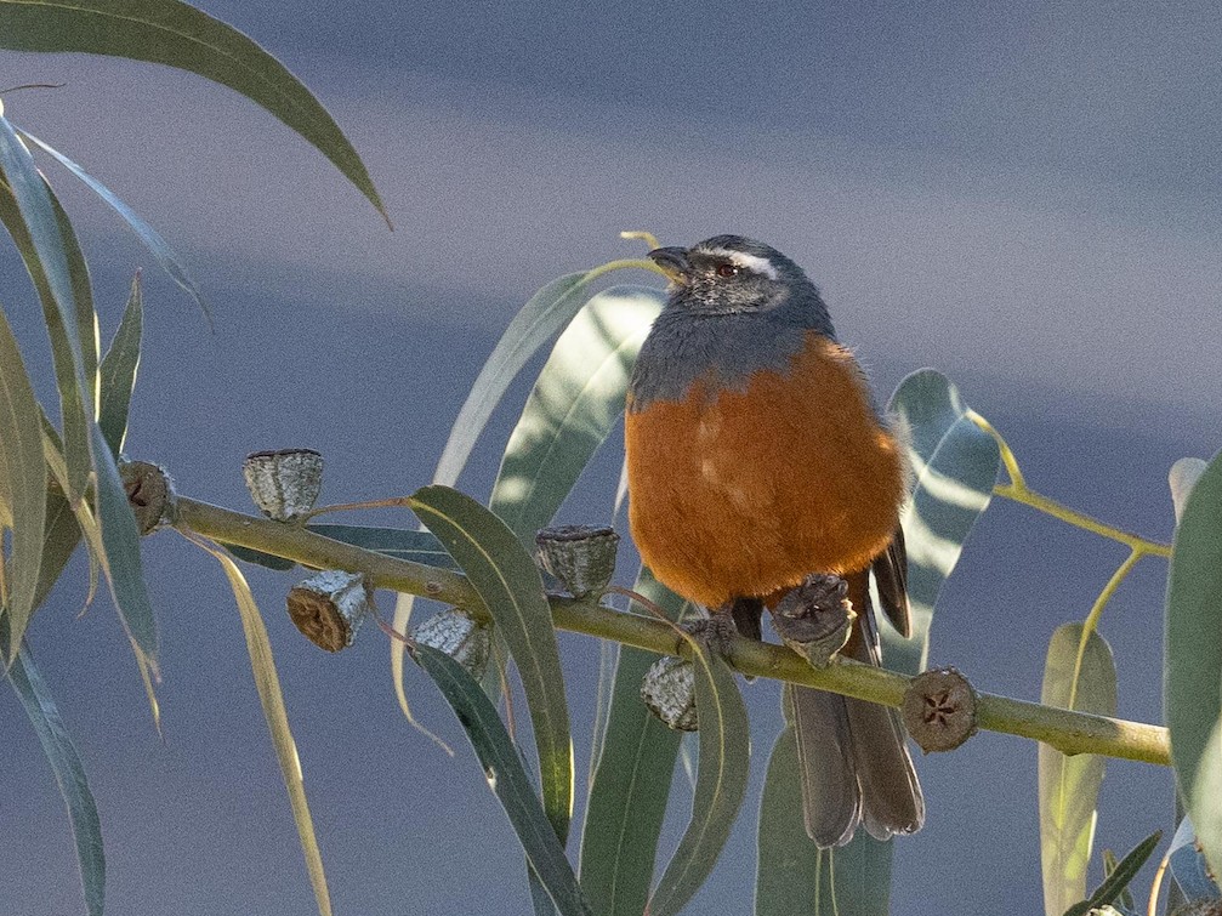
measured depth of the narrow leaf at (486, 402): 63.3 centimeters
estimated depth of pixel (816, 623): 56.3 centimeters
pixel (579, 541) depth: 54.2 centimeters
distance the perched bird at (774, 498) to the narrow leaf at (486, 402): 9.4 centimeters
